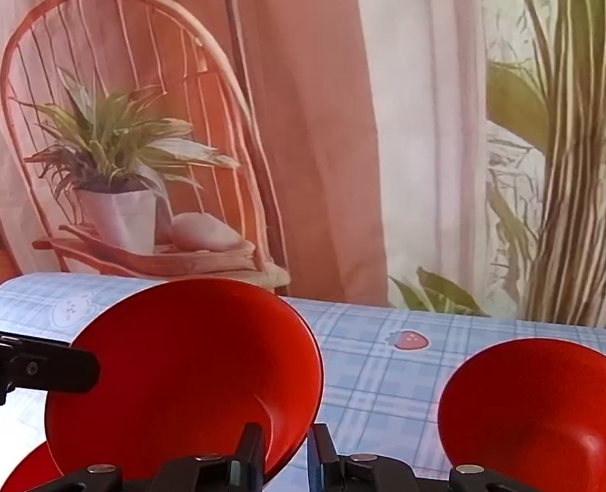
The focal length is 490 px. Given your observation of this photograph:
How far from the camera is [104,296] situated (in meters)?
0.48

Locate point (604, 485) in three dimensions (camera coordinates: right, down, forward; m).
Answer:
(0.163, 0.120, 0.200)

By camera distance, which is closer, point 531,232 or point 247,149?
point 531,232

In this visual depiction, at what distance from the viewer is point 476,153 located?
1.265 ft

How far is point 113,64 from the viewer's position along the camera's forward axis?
482 millimetres

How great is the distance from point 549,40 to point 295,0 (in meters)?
0.20

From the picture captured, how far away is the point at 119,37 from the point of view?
0.46 m

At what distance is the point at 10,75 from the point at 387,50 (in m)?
0.51

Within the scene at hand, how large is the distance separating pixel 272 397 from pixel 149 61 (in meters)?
0.40

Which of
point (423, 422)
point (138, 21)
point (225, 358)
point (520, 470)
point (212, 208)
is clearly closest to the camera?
point (225, 358)

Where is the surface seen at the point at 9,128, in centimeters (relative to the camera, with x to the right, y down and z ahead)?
(-42.8, -18.9, 61.7)

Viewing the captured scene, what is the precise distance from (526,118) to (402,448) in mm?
266

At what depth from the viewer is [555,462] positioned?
0.23 metres

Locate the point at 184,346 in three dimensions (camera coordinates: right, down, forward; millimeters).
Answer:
(-51, 43, 205)

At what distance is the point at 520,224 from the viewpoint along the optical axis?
0.40 m

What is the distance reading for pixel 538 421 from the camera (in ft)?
0.84

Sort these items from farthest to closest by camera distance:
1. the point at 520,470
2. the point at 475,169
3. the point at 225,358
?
1. the point at 475,169
2. the point at 520,470
3. the point at 225,358

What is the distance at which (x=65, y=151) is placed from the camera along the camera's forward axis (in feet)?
1.93

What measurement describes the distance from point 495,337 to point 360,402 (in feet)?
0.38

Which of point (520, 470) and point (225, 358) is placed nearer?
point (225, 358)

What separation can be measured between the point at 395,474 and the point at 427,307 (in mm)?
416

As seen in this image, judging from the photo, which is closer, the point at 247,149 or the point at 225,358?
the point at 225,358

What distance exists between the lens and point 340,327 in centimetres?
37.6
